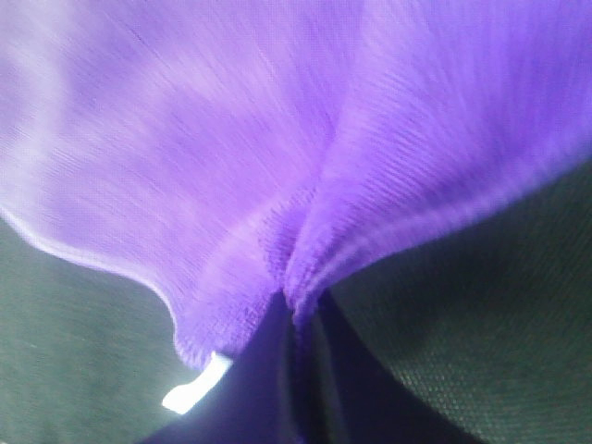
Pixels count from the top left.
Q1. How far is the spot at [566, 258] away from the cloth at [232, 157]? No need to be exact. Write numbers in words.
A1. four inches

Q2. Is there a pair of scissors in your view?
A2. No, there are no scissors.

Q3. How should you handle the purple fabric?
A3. Gently, without snagging or tearing it.

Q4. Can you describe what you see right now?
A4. I see a close-up of a thin purple fabric bunched together at a dark pinch point, with a small white piece at its edge and a dark green woven surface behind it.

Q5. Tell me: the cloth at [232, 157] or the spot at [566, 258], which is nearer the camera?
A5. the spot at [566, 258]

